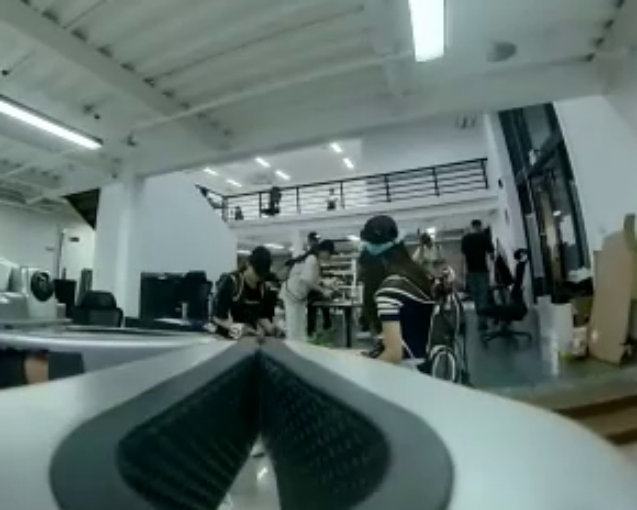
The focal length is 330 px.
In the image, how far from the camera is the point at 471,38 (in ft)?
6.908

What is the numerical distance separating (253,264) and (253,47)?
1.614 meters

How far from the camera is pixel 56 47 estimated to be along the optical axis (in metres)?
1.478

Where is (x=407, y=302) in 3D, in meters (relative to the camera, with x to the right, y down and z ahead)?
(0.386, 0.210, 1.473)

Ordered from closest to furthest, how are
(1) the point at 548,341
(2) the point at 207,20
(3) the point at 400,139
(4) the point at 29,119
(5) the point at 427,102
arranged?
(2) the point at 207,20 → (4) the point at 29,119 → (5) the point at 427,102 → (1) the point at 548,341 → (3) the point at 400,139

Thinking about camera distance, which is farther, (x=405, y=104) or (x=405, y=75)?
(x=405, y=104)

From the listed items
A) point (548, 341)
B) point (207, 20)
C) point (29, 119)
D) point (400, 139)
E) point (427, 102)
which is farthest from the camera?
point (400, 139)

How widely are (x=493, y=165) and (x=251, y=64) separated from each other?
486.8 cm

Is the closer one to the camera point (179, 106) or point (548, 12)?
point (548, 12)

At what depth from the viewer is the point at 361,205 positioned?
5.681 meters

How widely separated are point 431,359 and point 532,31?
8.088 feet

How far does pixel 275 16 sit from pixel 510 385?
3479 millimetres

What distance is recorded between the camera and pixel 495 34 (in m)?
2.052

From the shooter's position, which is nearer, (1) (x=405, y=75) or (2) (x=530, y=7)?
(2) (x=530, y=7)

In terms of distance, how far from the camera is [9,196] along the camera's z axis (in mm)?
4024

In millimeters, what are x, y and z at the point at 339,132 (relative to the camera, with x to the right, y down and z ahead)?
(227, -1198, 3153)

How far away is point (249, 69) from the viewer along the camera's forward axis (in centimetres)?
234.3

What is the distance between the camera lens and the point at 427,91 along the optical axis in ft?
9.272

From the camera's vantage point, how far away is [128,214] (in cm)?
389.0

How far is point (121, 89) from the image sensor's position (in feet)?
6.797

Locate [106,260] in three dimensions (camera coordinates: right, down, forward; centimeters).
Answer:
(-291.7, 18.5, 411.5)

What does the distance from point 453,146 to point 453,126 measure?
360 millimetres

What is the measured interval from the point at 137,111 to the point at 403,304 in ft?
9.790
